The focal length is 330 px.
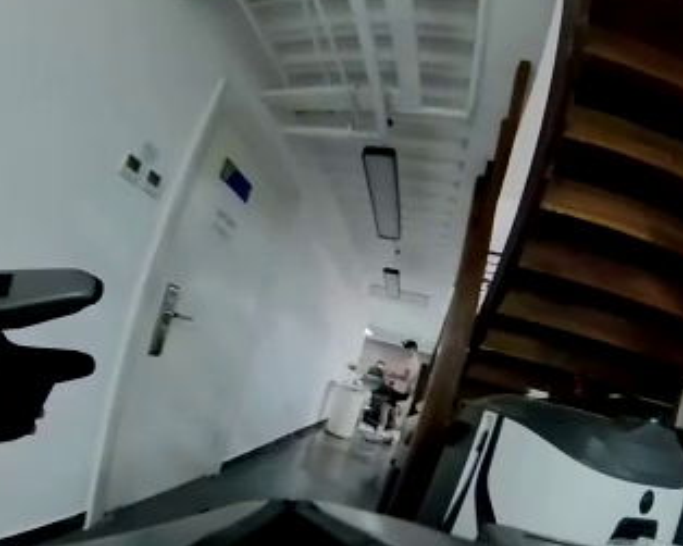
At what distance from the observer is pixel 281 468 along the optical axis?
237.1 centimetres

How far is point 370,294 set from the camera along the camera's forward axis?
4.581 m

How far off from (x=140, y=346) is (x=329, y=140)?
1.961 meters

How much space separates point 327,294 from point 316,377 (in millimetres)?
1045

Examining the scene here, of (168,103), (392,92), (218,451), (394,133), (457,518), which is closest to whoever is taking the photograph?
(457,518)

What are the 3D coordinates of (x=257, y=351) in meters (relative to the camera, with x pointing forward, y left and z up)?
(2.237, 0.601, -0.555)

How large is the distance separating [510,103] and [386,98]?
0.586 metres

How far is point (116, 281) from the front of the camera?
3.431ft

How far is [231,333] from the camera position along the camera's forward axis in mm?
1865

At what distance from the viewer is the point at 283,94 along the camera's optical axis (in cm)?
174.3

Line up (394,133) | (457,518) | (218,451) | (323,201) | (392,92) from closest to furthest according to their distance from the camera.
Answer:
(457,518) → (392,92) → (218,451) → (394,133) → (323,201)

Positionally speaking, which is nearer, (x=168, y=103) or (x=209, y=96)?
(x=168, y=103)

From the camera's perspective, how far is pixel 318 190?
9.237ft

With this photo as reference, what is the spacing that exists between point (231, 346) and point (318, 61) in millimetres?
1747

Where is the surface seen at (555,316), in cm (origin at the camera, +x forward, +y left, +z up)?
(145.3, -103.4, -16.9)

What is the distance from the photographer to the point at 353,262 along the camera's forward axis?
436.2 centimetres

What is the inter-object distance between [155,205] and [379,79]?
113.6 centimetres

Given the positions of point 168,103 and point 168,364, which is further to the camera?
point 168,364

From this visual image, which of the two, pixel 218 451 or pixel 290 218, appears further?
pixel 290 218

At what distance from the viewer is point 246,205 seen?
5.990 ft

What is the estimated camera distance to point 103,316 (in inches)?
39.38

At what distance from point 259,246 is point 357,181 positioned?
1.261 m

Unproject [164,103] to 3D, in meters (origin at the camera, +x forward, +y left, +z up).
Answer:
(1.143, 0.663, 0.698)
